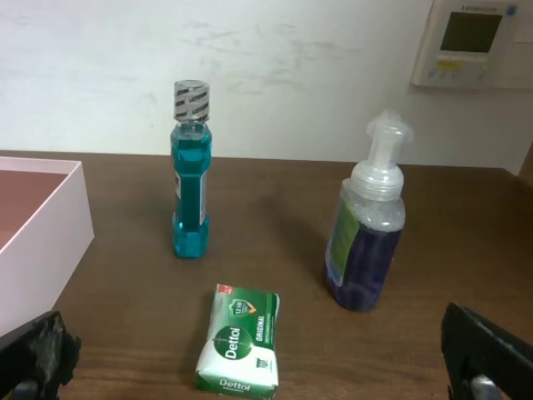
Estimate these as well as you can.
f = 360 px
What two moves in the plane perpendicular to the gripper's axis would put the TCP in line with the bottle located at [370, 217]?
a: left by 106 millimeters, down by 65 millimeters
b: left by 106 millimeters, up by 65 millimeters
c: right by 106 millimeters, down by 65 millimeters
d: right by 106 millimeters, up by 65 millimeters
c

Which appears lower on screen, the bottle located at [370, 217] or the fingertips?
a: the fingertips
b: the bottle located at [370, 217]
a

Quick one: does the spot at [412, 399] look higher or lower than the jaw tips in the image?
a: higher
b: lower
b

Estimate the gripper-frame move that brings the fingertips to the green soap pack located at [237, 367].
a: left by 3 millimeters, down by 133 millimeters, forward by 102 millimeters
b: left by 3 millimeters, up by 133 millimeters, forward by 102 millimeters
a

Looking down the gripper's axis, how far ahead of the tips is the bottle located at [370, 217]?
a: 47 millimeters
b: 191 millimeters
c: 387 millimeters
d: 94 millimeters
b

